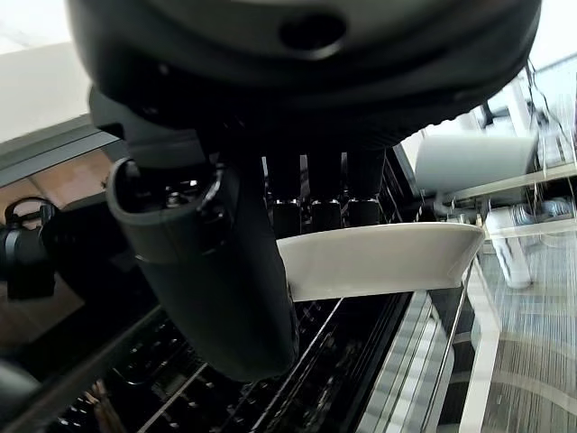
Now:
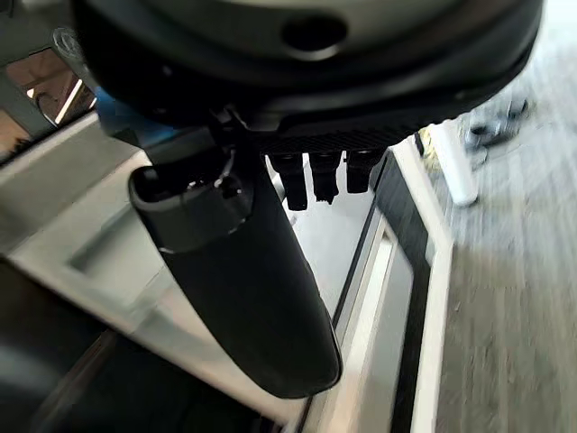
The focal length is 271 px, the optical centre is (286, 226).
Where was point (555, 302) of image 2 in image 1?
out of view
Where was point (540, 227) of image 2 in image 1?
out of view
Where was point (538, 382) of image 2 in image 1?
out of view
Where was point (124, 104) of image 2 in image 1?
on the gripper
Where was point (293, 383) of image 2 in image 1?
on the gripper
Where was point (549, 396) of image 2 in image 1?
out of view
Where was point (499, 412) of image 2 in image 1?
out of view
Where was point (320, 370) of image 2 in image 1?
on the gripper
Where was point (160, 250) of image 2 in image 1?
on the gripper
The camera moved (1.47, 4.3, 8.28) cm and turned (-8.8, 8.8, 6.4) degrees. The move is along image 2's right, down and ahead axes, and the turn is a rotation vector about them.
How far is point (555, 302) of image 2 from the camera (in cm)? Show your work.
Match in image 1: out of view, so can't triangulate
Depth: about 50.1 cm
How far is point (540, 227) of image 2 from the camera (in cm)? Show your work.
Match in image 1: out of view, so can't triangulate
Depth: about 62.2 cm
